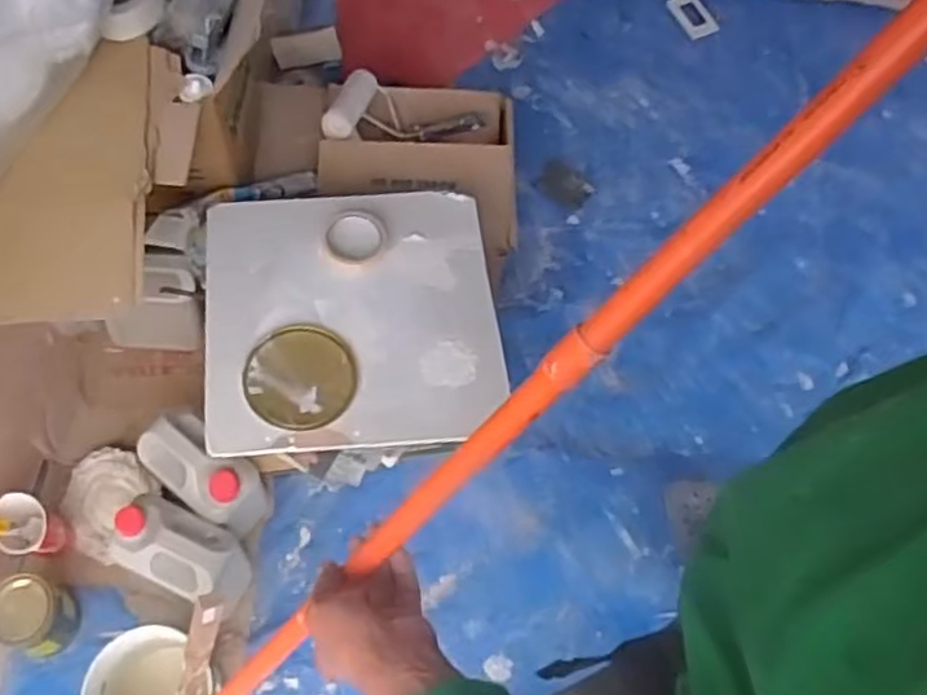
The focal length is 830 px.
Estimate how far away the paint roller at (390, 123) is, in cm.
153.9
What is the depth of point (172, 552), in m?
1.220
